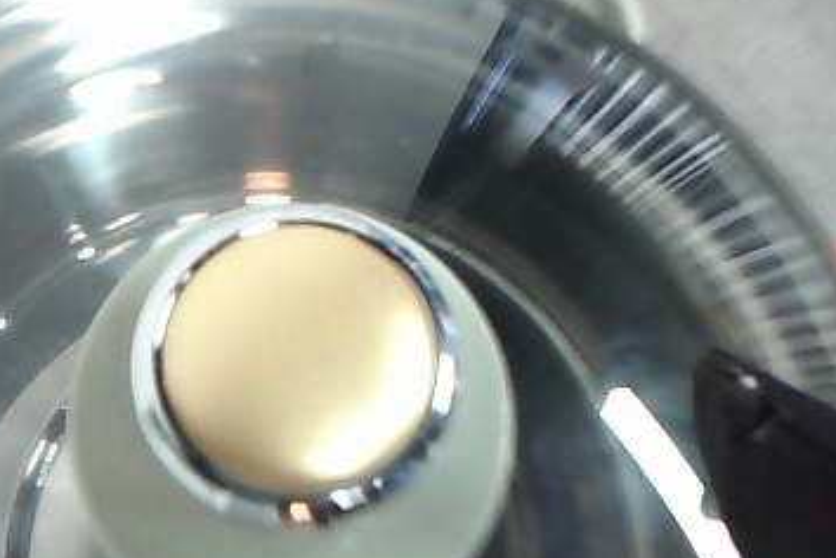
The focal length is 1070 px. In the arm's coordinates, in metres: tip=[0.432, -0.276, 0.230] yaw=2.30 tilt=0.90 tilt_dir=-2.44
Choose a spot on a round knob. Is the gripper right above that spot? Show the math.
Round knob: at (301, 348)
Spot straight below the gripper: (332, 434)
Gap right in the image ≈ -0.004 m
Gap up in the image ≈ 0.012 m
Image right, in the arm's axes = (cos(yaw), sin(yaw)) = (cos(2.30), sin(2.30)) = (-0.666, 0.746)
Image up, in the arm's axes = (-sin(yaw), cos(yaw)) = (-0.746, -0.666)
Move = gap right * image right + gap up * image up = -0.004 * (-0.666, 0.746) + 0.012 * (-0.746, -0.666) = (-0.006, -0.011) m
Goal = tip + move = (0.432, -0.276) + (-0.006, -0.011) = (0.426, -0.287) m
Distance to move = sqrt((-0.006)^2 + (-0.011)^2) = 0.013 m
Lined up (within 0.02 m)? 0.013 < 0.02, so yes
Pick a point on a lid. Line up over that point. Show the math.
Lid: at (180, 171)
Spot straight below the gripper: (332, 434)
Gap right in the image ≈ -0.037 m
Gap up in the image ≈ 0.097 m
Image right, in the arm's axes = (cos(yaw), sin(yaw)) = (cos(2.30), sin(2.30)) = (-0.666, 0.746)
Image up, in the arm's axes = (-sin(yaw), cos(yaw)) = (-0.746, -0.666)
Move = gap right * image right + gap up * image up = -0.037 * (-0.666, 0.746) + 0.097 * (-0.746, -0.666) = (-0.048, -0.092) m
Goal = tip + move = (0.432, -0.276) + (-0.048, -0.092) = (0.384, -0.368) m
Distance to move = sqrt((-0.048)^2 + (-0.092)^2) = 0.104 m
Lined up to begin with (within 0.02 m)? 0.104 >= 0.02, so no
